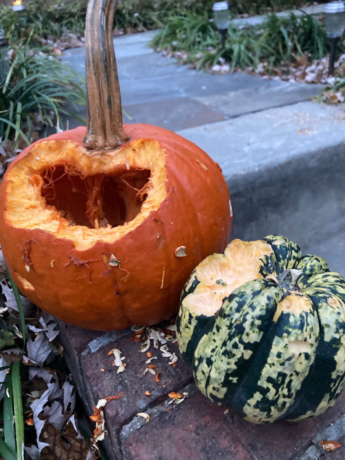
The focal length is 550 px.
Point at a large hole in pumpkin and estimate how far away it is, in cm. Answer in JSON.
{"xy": [94, 195], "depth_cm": 62.4}
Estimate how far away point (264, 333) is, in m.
0.456
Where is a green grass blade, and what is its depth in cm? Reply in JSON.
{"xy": [9, 416], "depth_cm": 56.8}
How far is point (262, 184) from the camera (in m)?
0.819
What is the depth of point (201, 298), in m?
0.498
